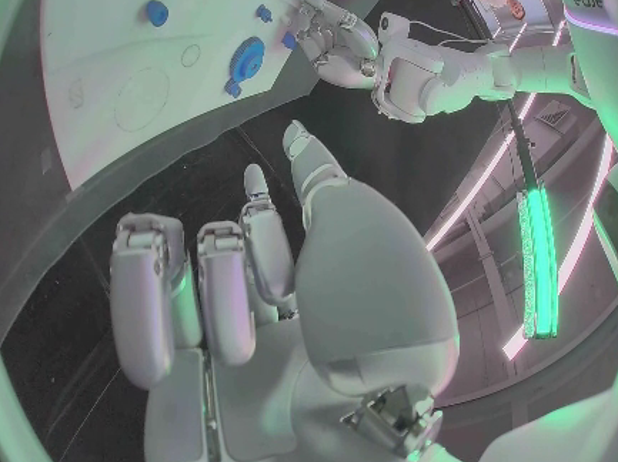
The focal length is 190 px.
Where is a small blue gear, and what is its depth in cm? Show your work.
Pixel: (249, 57)
Edges: (236, 82), (258, 38)
Size in pixels = sqrt((258 - 236)^2 + (82 - 38)^2) = 49 px
True size: about 5.9 cm
Depth = focal length * true size / size in pixels = 190 * 5.9 / 49 = 22.9 cm
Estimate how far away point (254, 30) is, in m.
0.22
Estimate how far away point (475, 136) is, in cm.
102.1
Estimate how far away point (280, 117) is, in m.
0.99
